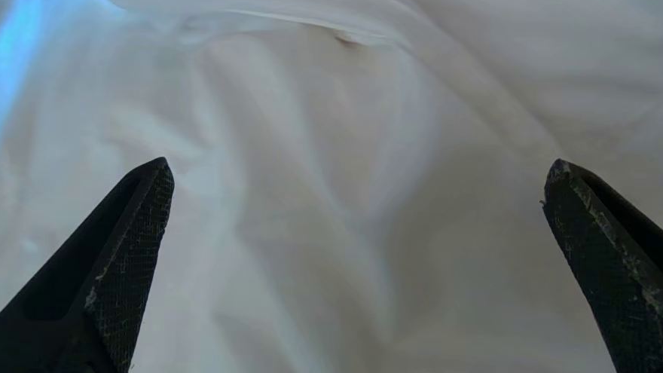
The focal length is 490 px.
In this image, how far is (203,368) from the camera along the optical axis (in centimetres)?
31.8

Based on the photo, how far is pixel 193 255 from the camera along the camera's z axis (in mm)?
354

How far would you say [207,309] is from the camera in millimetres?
335

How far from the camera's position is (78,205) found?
38.7 centimetres
